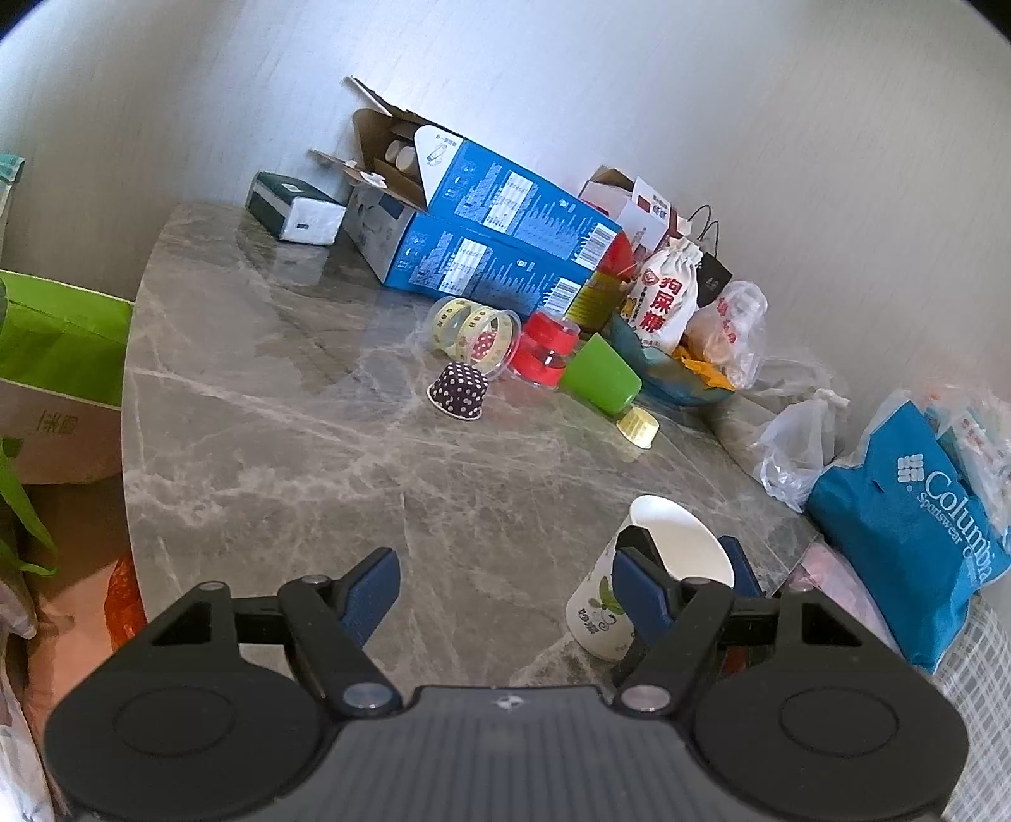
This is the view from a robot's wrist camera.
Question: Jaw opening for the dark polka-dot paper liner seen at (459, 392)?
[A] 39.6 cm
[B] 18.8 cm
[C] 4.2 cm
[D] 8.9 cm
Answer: [C] 4.2 cm

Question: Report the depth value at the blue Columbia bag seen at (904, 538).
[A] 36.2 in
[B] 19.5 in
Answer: [B] 19.5 in

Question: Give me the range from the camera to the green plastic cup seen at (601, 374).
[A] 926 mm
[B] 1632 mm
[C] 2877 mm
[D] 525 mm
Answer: [D] 525 mm

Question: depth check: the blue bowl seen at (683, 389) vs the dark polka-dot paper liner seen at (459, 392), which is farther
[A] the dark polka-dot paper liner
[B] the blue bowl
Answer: [B] the blue bowl

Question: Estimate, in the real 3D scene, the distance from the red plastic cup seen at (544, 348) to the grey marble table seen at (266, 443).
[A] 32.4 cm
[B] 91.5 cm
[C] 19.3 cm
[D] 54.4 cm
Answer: [A] 32.4 cm

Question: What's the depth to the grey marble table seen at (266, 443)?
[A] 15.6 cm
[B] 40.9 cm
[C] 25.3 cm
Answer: [C] 25.3 cm

